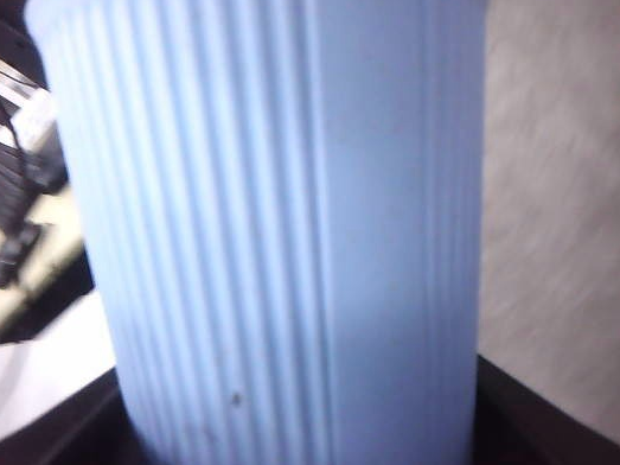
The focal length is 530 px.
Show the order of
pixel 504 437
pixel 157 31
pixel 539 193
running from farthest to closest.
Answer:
1. pixel 539 193
2. pixel 504 437
3. pixel 157 31

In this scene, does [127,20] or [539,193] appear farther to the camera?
[539,193]

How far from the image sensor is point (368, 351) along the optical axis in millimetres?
70

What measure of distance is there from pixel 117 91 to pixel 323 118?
25 millimetres

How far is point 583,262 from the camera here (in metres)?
0.253

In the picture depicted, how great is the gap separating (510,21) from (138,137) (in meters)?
0.365

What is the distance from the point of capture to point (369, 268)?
0.221 feet

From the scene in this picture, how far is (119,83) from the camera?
2.51 inches

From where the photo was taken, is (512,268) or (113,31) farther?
(512,268)

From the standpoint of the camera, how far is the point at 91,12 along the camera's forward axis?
6.3cm

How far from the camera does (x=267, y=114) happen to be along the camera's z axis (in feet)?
0.200

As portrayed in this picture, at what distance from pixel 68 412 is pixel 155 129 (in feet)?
0.154

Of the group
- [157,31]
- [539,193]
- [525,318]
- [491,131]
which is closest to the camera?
[157,31]

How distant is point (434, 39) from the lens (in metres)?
0.066

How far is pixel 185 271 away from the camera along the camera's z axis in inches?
2.66

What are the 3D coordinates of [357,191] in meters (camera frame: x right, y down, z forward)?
(0.006, -0.005, 0.065)

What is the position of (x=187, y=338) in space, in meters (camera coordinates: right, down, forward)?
(-0.016, 0.014, 0.070)

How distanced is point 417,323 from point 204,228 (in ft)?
0.102

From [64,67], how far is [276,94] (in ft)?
0.098

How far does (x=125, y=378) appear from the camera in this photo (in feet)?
0.272

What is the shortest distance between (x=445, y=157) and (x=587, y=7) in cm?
32.7

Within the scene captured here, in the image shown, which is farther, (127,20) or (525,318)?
(525,318)

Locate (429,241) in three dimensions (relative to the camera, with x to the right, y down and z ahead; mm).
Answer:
(16, 1, 71)
